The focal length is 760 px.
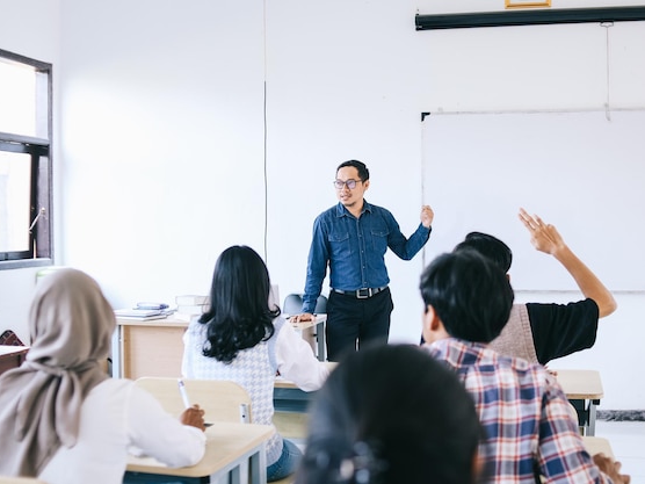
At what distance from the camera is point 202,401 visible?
96.2 inches

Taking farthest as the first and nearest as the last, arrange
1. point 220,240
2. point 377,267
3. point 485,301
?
point 220,240 → point 377,267 → point 485,301

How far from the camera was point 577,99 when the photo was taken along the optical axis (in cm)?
495

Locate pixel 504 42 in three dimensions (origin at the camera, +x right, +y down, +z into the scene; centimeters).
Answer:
(120, -132, 503)

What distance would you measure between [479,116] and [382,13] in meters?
0.98

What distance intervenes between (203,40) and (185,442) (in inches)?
166

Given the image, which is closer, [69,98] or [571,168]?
[571,168]

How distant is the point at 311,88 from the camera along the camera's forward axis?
533 centimetres

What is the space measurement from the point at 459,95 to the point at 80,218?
2955 mm

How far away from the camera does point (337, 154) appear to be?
530 centimetres

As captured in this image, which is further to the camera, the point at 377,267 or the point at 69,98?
the point at 69,98

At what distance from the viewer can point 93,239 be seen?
18.9 feet

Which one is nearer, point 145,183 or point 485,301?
point 485,301

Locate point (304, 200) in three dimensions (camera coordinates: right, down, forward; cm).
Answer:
(-13, -29, 536)

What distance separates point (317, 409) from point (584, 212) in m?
4.57

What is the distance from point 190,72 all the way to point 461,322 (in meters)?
4.52

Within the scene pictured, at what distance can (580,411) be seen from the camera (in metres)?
2.91

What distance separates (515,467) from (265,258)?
413 cm

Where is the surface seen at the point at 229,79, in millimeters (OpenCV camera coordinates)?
(-671, -1167, 5486)

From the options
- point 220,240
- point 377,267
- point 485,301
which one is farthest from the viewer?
point 220,240

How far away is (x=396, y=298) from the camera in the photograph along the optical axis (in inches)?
206

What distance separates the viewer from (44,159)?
5762 millimetres

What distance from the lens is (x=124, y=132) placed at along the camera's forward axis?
18.7ft
